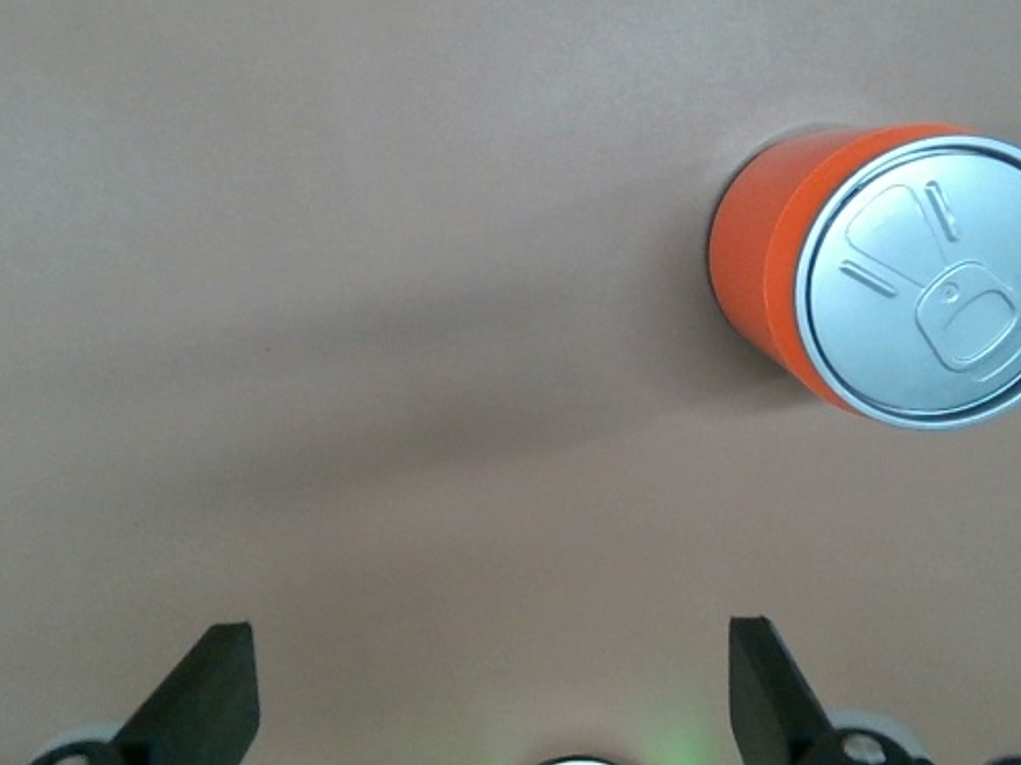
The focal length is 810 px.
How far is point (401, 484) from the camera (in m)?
0.681
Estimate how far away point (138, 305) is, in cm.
64.8
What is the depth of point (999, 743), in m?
0.731
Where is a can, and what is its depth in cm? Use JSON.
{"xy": [907, 264], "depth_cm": 43.2}
